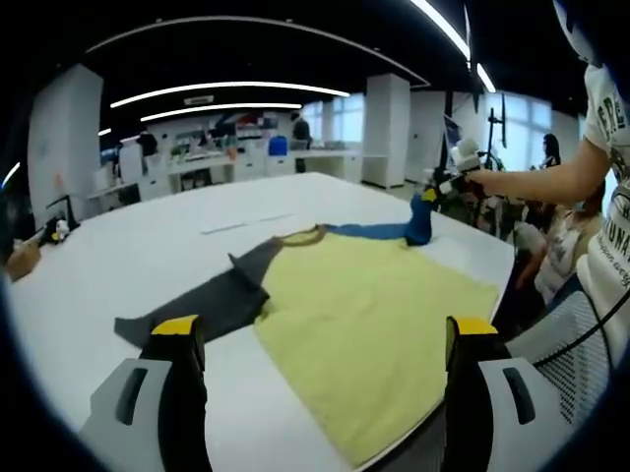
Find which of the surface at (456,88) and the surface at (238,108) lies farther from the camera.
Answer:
surface at (238,108)
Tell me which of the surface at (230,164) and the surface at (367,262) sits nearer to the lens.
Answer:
surface at (367,262)
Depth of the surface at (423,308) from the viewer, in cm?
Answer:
28.7
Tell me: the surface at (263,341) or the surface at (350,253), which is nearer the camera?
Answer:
surface at (263,341)
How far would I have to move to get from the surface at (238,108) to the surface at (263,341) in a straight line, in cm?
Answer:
603.1
